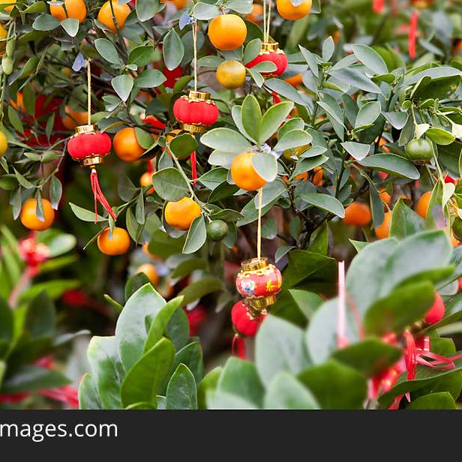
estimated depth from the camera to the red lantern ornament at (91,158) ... 84.9 cm
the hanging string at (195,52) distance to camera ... 82.3 cm
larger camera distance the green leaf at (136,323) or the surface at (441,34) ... the surface at (441,34)
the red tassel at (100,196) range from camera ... 87.3 cm
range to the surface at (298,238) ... 91.0 cm
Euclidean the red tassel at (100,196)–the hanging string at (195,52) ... 15.7 cm
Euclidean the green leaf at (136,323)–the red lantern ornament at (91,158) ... 15.0 cm
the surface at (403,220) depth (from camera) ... 80.5 cm
